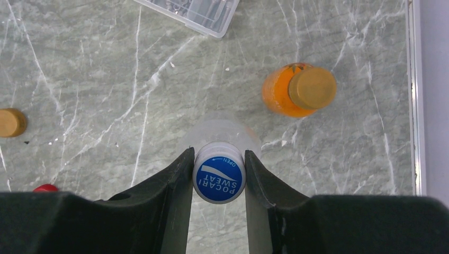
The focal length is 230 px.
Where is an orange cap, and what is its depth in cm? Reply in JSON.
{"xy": [13, 120], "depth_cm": 30.7}
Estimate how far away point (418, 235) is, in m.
0.030
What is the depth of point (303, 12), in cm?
32.1
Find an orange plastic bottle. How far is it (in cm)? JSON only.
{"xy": [299, 87], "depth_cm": 21.2}
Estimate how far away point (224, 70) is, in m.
0.324
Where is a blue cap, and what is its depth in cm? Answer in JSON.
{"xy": [218, 169], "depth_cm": 11.9}
